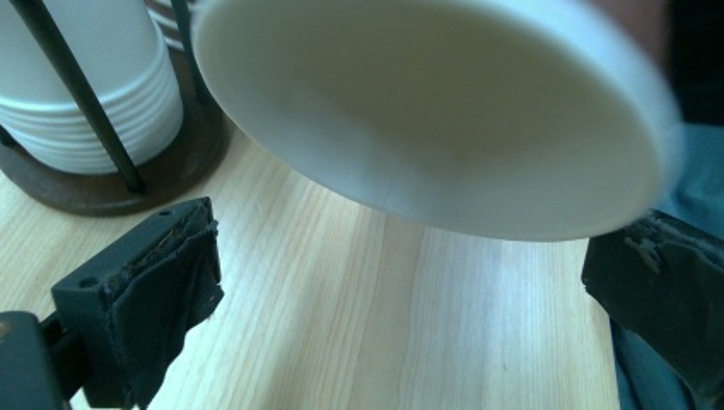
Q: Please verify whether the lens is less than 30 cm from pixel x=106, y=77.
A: yes
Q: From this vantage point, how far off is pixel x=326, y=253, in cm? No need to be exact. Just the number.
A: 20
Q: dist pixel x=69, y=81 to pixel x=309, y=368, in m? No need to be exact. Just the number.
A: 0.14
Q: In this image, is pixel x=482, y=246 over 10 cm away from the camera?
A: yes
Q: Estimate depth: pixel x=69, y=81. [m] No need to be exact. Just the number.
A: 0.12
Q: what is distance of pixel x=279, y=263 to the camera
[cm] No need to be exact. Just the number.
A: 19
